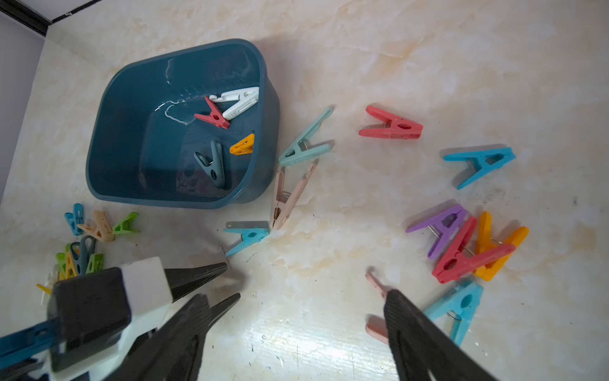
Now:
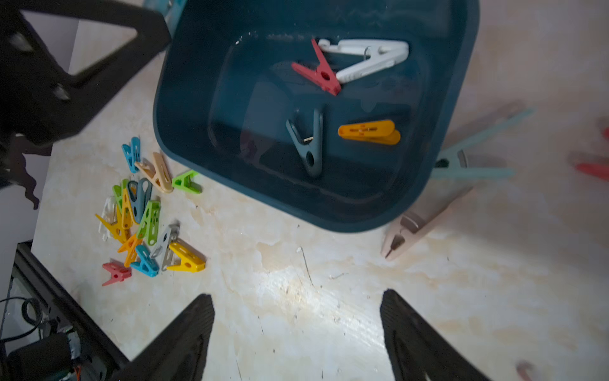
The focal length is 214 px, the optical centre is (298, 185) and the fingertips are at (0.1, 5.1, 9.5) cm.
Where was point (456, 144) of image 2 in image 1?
[297, 138]
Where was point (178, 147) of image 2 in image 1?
[110, 192]
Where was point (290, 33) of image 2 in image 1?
[192, 96]
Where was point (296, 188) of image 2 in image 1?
[210, 198]
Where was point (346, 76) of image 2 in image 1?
[229, 114]
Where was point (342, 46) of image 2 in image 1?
[225, 97]
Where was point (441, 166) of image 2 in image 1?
[291, 154]
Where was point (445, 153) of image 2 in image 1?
[292, 146]
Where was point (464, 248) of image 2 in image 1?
[320, 204]
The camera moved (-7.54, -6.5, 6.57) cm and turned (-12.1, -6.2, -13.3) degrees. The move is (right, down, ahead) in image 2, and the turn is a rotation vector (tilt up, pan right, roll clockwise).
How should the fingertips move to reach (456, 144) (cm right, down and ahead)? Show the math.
In image 1: (297, 138)
Lens distortion: small
Corrected for the turn = (297, 138) rotated by (12.1, 6.2, 13.3) degrees = (338, 91)
Disparity in x = 338 - 456 = -118 px
Pixels from centre = 338 - 298 = 40 px
Depth = (focal length * move right - pixels from centre * move ahead) / disparity = (214 * (-7.54) - 40 * 6.57) / (-118) = (-1613.56 - 262.8) / (-118) = -1876.36 / (-118) = 15.9 cm
Right of the camera: about 11.9 cm
Down from the camera: about -2.9 cm
Offset = (right, down, depth) - fingertips = (11.9, -2.9, 15.9) - (0.1, 5.1, 9.5) = (11.8, -8.0, 6.4) cm
Between the fingers? no
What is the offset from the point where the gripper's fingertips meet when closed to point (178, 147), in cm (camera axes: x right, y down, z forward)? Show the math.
In image 1: (110, 192)
Lens distortion: small, but non-square pixels can throw off triangulation
Estimated depth: about 21.2 cm
Right of the camera: about -11.8 cm
Down from the camera: about -3.5 cm
Offset = (right, down, depth) - fingertips = (-11.8, -3.5, 21.2) - (0.1, 5.1, 9.5) = (-11.9, -8.6, 11.7) cm
Between the fingers? no
